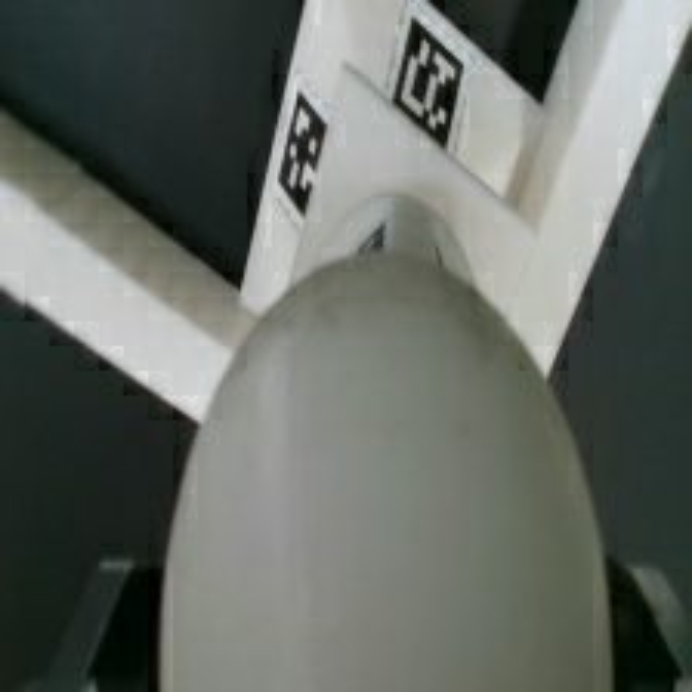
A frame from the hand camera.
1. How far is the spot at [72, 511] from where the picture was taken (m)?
0.224 meters
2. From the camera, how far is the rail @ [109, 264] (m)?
0.168 meters
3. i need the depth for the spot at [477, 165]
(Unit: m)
0.171 meters
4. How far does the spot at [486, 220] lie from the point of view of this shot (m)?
0.129 meters
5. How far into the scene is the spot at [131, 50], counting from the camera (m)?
0.179 meters
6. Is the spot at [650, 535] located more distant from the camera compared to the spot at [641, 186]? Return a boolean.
True
